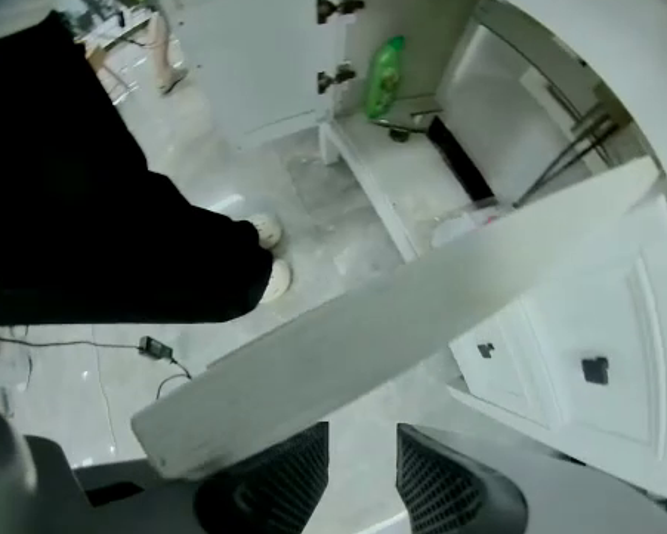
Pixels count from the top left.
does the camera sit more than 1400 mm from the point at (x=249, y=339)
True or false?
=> false
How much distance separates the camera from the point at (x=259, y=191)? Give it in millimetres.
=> 831 mm
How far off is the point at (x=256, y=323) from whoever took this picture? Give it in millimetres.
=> 704 mm
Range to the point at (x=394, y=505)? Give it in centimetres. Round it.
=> 49 cm
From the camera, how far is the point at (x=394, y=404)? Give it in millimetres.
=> 609 mm
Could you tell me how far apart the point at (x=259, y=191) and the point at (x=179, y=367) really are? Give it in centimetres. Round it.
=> 69 cm
